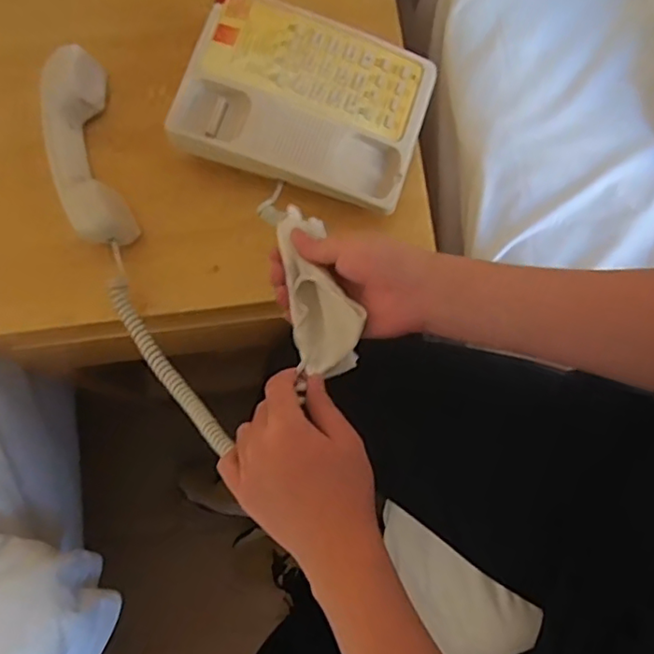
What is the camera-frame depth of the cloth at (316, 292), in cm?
47.1
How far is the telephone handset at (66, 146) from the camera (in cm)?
57.8
